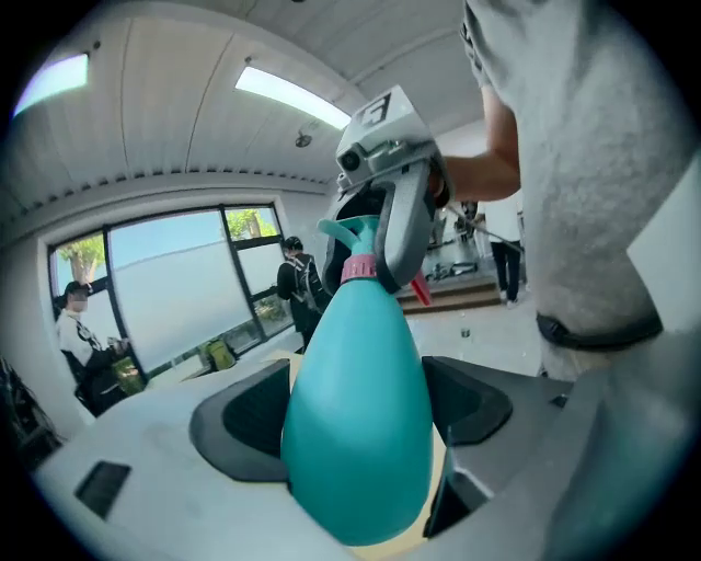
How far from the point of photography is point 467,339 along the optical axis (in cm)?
150.5

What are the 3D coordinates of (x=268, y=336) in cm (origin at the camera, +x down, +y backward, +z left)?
(91.5, -239.4, 136.2)

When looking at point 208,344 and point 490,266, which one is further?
point 490,266

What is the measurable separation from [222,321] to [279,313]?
2.961 feet

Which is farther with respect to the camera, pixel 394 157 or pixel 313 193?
pixel 313 193

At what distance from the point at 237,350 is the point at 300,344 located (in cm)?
96.0

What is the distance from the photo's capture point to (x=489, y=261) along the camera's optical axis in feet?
8.627

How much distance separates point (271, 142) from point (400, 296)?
3.127 metres

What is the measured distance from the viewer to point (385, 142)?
0.108 m

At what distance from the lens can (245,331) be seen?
84.75 inches

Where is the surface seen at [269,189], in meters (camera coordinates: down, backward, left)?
(-1.539, -2.418, 1.424)

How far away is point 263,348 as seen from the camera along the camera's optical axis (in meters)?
2.097

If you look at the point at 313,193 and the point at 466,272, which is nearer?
the point at 466,272

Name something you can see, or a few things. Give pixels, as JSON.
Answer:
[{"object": "teal bottle", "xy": [356, 427]}]

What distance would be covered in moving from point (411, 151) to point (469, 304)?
2.457 meters

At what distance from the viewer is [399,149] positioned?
10.1cm

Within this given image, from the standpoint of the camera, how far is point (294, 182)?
2.734 meters

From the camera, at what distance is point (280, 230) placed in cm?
281.9
